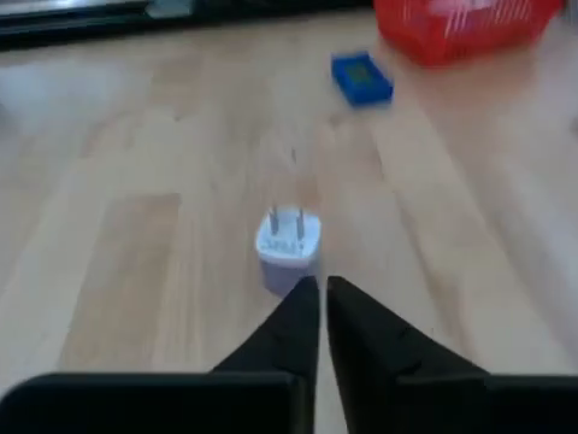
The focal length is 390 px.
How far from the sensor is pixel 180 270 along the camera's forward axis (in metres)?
0.218

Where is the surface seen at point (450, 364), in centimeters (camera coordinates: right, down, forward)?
(2.5, 2.3, 6.0)

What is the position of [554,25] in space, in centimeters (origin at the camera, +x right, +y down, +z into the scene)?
(26.6, -19.2, 39.4)

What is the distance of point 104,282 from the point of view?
0.710ft

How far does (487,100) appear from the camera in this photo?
31.1cm

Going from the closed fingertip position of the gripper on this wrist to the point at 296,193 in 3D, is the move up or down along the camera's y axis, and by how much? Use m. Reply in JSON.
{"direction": "up", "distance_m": 0.035}

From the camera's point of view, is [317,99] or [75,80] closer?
[317,99]

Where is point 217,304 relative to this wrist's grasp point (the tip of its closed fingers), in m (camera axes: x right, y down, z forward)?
(-0.046, 0.025, 0.092)

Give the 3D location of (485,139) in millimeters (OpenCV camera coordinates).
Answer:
(139, -55, 278)

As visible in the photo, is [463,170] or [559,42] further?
[559,42]

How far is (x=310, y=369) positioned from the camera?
61 mm

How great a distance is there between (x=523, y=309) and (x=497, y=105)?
0.184m

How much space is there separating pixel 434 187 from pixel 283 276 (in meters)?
0.121

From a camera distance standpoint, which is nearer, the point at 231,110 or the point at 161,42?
the point at 231,110

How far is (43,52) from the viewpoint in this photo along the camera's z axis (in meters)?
0.447

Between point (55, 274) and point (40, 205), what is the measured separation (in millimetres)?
69

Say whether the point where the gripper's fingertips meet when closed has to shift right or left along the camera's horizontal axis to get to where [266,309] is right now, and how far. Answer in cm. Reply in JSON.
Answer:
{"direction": "left", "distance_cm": 2.0}

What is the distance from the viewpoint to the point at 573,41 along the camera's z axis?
0.368 m

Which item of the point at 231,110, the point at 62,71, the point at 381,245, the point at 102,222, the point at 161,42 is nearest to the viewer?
the point at 381,245

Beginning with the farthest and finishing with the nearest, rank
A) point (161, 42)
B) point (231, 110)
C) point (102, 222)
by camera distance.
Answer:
point (161, 42) → point (231, 110) → point (102, 222)

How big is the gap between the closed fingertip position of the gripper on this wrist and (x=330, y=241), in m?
0.116

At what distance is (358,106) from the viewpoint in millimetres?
319

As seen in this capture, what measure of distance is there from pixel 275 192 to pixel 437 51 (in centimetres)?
19.9

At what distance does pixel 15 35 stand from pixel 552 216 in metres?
0.568

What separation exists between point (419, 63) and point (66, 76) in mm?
353

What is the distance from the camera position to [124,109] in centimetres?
34.6

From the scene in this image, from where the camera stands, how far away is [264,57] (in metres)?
0.394
